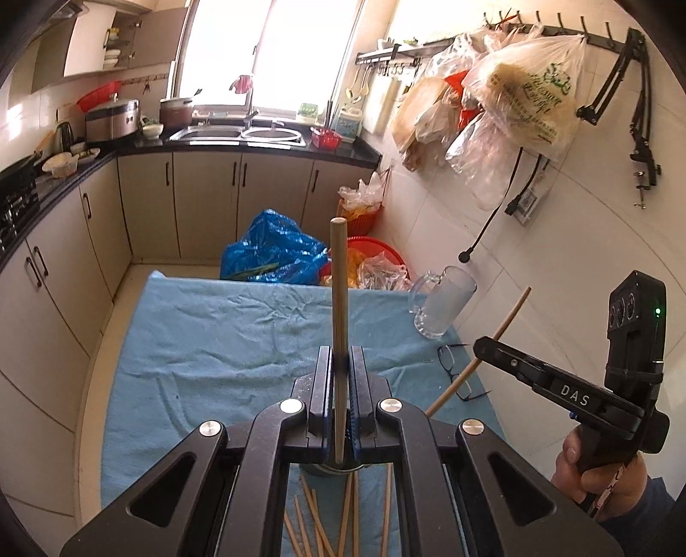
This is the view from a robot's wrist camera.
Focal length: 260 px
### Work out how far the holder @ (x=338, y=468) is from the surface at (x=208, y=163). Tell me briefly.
Close to 1.325 m.

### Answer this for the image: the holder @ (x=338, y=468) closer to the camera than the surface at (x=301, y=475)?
Yes

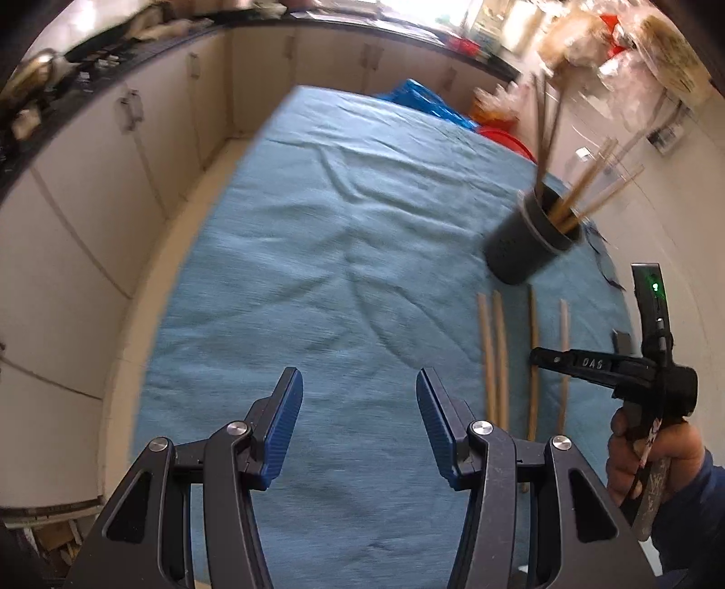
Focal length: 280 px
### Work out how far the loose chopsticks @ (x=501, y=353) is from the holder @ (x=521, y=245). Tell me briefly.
Close to 0.111 m.

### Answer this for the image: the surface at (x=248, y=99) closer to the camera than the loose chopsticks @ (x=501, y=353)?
No

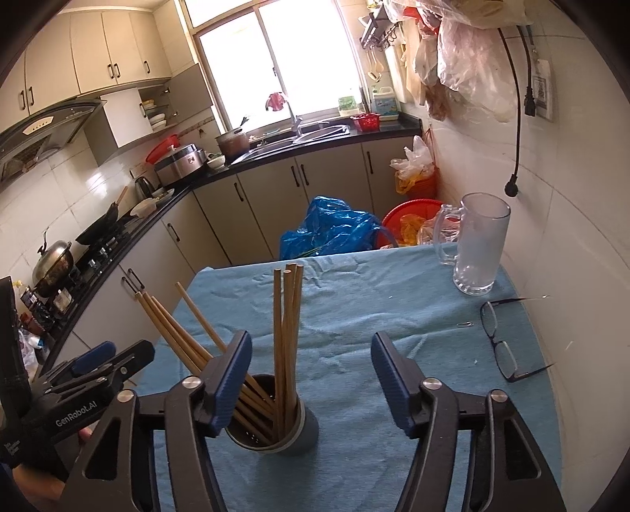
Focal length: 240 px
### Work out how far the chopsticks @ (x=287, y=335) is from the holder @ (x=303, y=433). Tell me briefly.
Close to 0.120 m.

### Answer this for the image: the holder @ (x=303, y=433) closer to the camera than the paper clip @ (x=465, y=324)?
Yes

